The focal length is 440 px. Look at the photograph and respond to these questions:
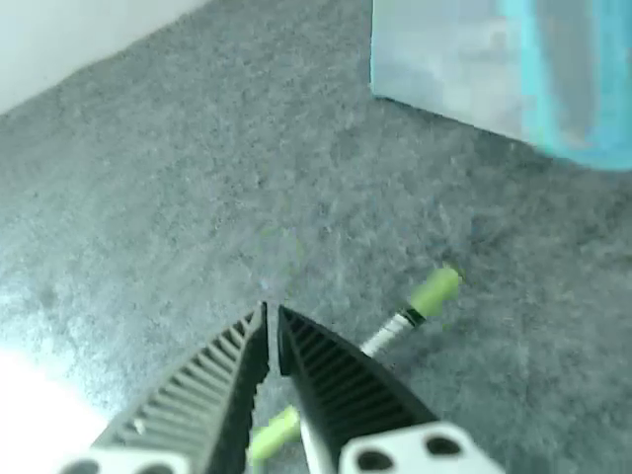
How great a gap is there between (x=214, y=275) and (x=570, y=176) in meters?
0.203

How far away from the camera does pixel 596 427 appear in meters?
0.184

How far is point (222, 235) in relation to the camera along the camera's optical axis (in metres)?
0.277

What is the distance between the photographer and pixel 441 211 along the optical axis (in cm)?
24.4

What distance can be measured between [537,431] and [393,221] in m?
0.120

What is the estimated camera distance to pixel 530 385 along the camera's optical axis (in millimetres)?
197

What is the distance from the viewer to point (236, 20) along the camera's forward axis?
36.8cm

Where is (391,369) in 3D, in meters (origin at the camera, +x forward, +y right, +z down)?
(0.215, 0.037, 0.063)

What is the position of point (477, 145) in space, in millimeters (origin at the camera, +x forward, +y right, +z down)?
(256, 93, -54)

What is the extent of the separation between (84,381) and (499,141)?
0.896 ft

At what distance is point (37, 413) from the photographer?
256 millimetres

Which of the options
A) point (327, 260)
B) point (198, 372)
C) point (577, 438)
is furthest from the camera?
point (327, 260)

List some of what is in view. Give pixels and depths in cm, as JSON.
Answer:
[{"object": "pen", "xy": [410, 312], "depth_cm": 22.4}]

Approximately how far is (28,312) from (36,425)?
0.075 metres

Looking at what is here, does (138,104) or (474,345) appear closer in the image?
(474,345)

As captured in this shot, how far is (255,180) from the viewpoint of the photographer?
29.0cm

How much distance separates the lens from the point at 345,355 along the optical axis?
104 millimetres

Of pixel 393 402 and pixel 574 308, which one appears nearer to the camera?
pixel 393 402
